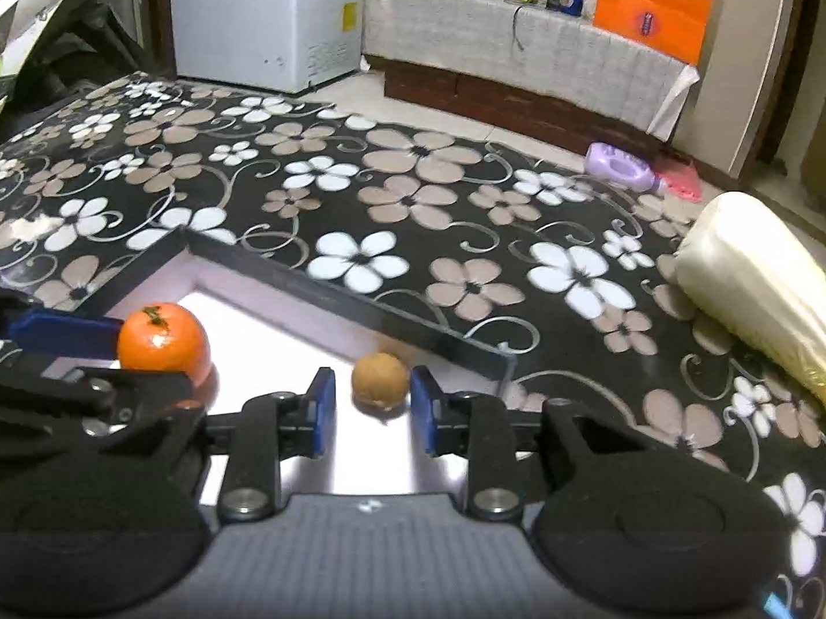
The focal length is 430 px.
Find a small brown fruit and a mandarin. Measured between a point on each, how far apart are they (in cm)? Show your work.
Small brown fruit: pixel (380, 387), depth ~ 16.8 cm
Mandarin: pixel (163, 336), depth ~ 15.3 cm
Offset in the image plane ~ 8.8 cm
Depth offset = 16.8 - 15.3 = 1.5 cm
Distance = sqrt(offset in the image plane**2 + depth offset**2) = sqrt(8.8**2 + 1.5**2) = 8.9 cm
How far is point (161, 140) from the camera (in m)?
0.38
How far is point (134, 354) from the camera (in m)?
0.15
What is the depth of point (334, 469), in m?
0.16
